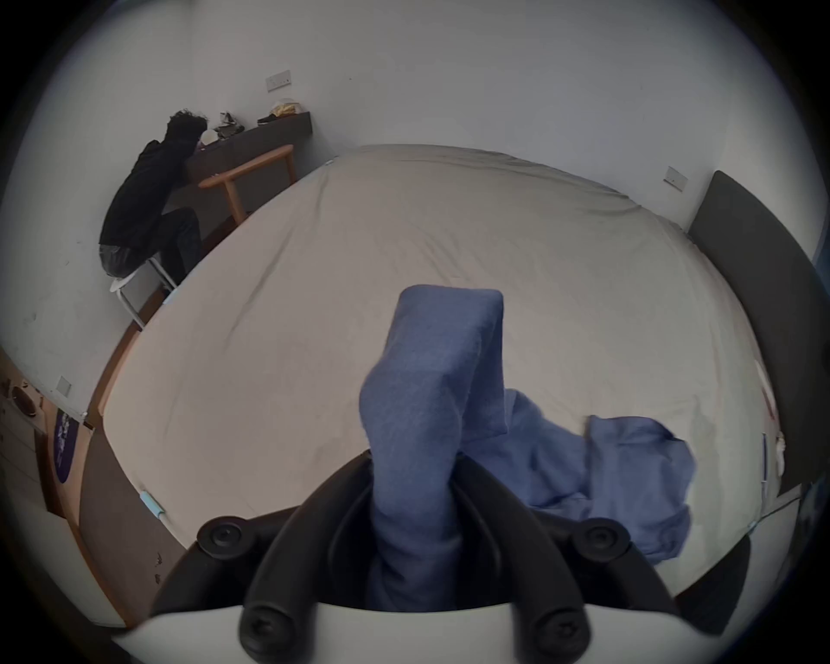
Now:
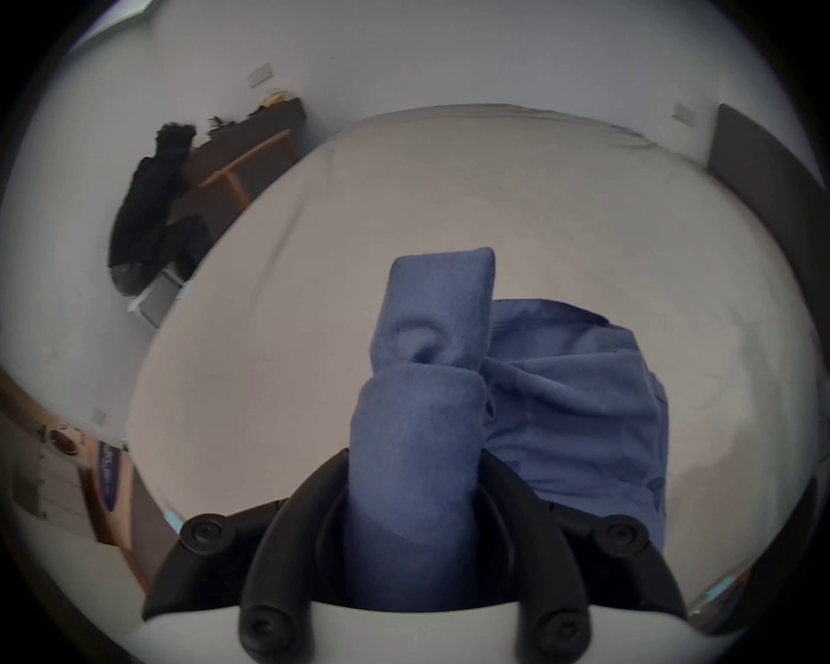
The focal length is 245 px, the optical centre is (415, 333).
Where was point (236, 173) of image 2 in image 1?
[234, 183]
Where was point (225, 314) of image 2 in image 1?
[210, 336]
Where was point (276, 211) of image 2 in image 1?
[262, 242]
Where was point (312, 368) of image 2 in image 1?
[273, 400]
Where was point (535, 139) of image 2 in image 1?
[506, 205]
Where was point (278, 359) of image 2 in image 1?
[250, 387]
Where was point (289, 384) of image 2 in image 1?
[256, 408]
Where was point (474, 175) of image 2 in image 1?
[431, 246]
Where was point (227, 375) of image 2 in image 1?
[210, 390]
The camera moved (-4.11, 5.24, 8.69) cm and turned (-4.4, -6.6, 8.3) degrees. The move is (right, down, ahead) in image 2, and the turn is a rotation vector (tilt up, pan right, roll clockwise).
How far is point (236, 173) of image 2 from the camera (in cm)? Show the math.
Same point in image 1: (234, 183)
Lens distortion: too large to triangulate
Estimated depth ≈ 59.1 cm
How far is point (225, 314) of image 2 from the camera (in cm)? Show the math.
Same point in image 1: (210, 336)
Lens distortion: too large to triangulate
Estimated depth ≈ 27.0 cm
